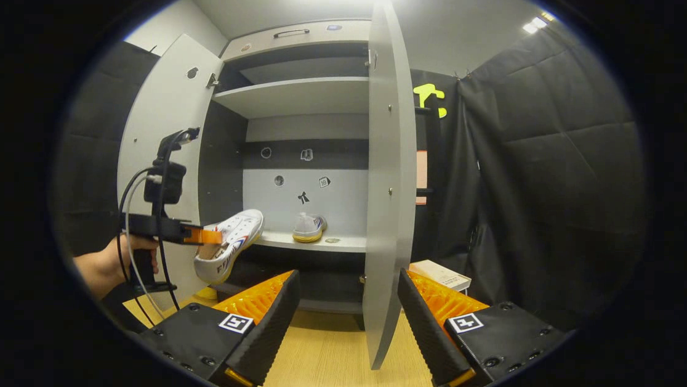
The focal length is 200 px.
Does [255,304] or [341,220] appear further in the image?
[341,220]

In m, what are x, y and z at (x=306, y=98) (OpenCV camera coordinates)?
(-0.113, -0.324, 0.523)

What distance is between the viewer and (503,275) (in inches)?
24.09

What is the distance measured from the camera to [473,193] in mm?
934

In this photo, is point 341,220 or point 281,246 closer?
point 281,246

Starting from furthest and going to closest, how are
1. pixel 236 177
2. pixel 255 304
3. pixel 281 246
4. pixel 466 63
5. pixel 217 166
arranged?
1. pixel 466 63
2. pixel 236 177
3. pixel 217 166
4. pixel 281 246
5. pixel 255 304

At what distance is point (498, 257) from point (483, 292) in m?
0.244

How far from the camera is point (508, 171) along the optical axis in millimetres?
664

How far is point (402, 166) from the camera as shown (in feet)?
0.503

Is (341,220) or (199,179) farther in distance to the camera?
(341,220)

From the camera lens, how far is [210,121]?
450 mm

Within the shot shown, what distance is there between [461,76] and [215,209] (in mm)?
1629

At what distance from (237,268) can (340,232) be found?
1.354ft

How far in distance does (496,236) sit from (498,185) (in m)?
0.285

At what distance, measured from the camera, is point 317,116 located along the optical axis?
26.51 inches

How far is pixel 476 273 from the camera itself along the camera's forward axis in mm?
822

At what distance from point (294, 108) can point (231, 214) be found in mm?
477

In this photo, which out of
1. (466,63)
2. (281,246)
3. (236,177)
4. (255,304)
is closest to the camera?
(255,304)

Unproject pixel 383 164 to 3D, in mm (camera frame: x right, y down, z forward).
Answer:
(48, -39, 232)

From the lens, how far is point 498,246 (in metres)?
0.703

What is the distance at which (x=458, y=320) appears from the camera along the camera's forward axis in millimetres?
60

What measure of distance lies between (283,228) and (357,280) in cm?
29.2

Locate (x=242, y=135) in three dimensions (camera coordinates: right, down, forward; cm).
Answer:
(-39.2, -25.1, 65.8)
